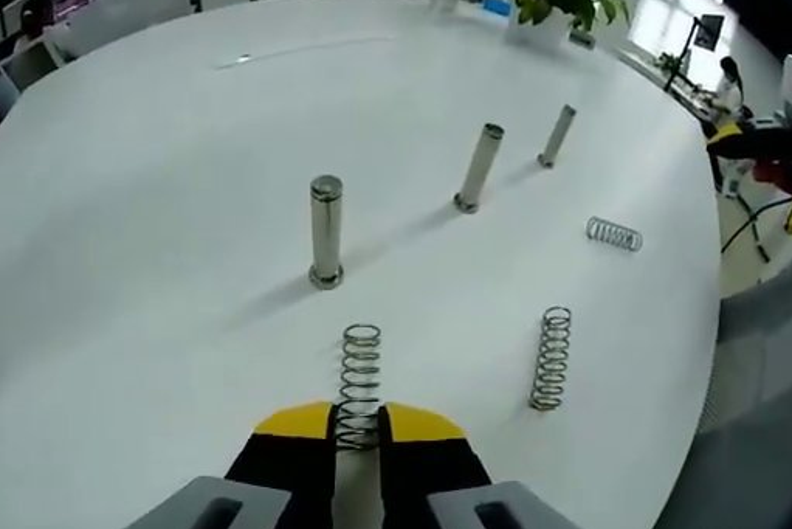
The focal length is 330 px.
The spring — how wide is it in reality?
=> about 1.6 centimeters
